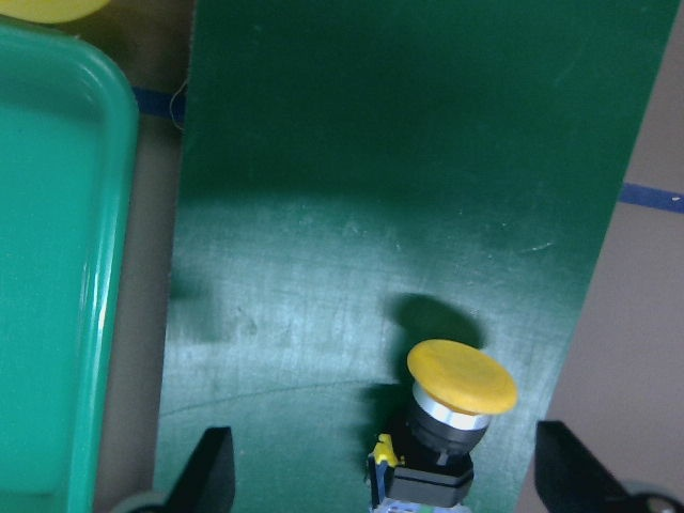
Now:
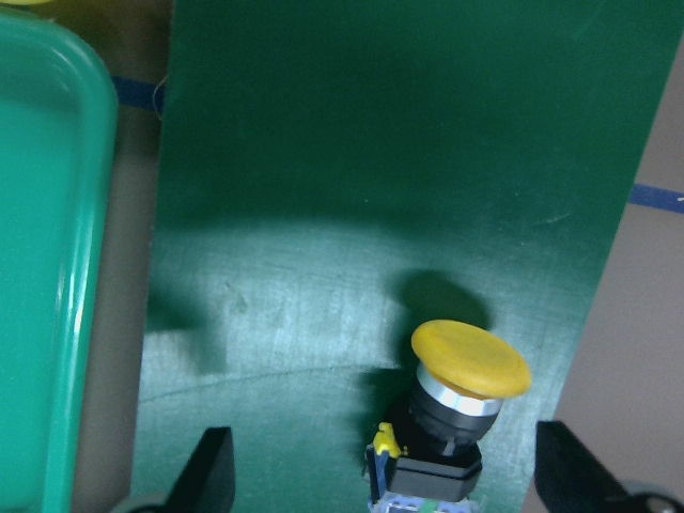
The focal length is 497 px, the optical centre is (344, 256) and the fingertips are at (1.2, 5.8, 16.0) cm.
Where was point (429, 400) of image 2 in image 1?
[423, 415]
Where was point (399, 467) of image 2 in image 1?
[396, 476]
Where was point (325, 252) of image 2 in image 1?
[328, 279]
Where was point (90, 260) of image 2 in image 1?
[113, 258]
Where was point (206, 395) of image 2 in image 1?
[220, 409]
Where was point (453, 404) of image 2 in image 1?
[445, 419]
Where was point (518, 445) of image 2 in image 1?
[509, 453]
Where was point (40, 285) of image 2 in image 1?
[65, 284]
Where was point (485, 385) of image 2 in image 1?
[474, 402]
